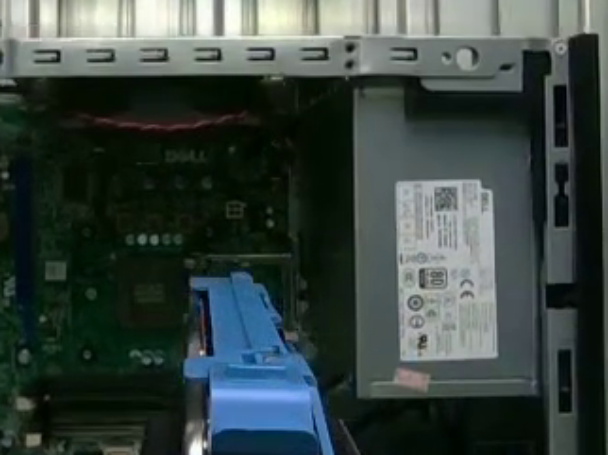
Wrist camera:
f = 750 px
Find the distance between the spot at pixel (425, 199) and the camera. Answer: I'd say 33.4 cm.
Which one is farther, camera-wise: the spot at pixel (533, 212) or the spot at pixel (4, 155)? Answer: It's the spot at pixel (4, 155).
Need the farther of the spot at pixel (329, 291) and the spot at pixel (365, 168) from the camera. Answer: The spot at pixel (329, 291) sits farther back.
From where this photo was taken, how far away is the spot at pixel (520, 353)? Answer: Estimated at 34.5 cm.
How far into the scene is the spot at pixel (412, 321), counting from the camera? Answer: It's about 33.7 cm away.
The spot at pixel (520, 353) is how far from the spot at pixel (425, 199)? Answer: Roughly 7.8 cm.
